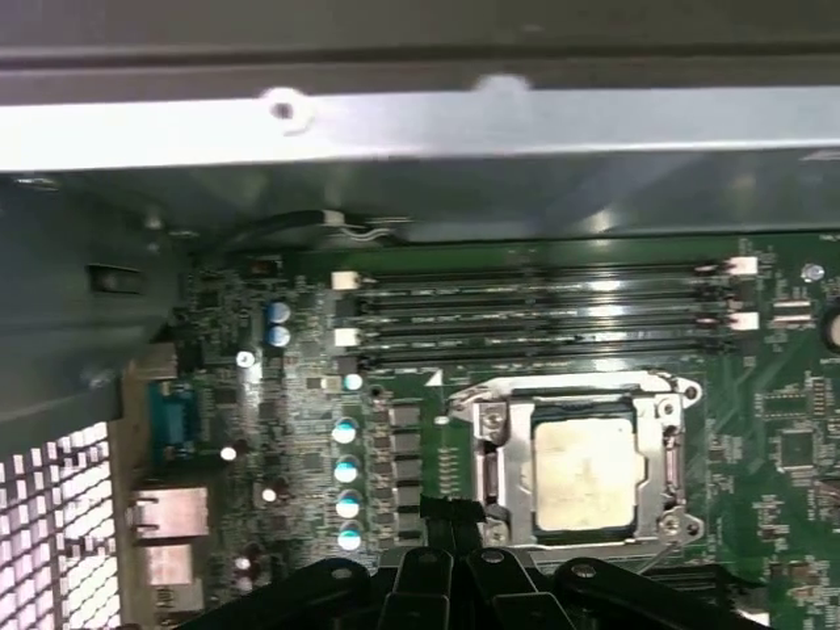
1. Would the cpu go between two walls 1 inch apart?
no
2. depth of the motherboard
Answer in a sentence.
I'd estimate 8.5 inches.
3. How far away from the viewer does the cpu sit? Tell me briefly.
Estimated at 8.0 inches.
